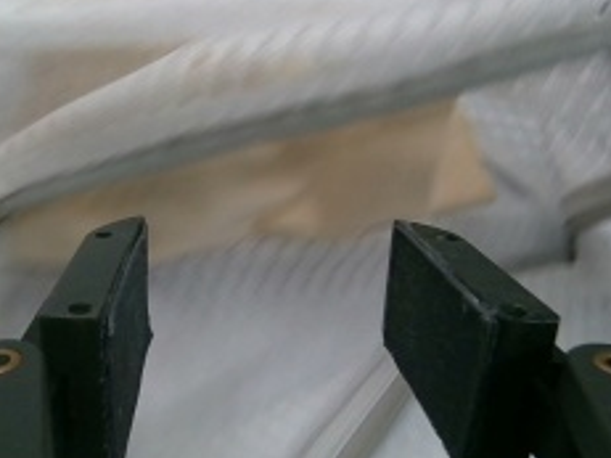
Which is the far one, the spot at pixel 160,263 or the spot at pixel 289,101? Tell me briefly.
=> It would be the spot at pixel 160,263.
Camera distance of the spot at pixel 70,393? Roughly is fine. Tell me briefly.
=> 7 cm.
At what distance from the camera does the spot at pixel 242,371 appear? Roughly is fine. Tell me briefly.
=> It's roughly 14 cm from the lens.
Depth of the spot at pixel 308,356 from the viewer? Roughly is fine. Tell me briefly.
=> Depth: 15 cm.
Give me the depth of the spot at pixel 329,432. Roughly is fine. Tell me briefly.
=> Around 14 cm.
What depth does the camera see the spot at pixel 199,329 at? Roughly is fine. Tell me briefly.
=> Its depth is about 15 cm.
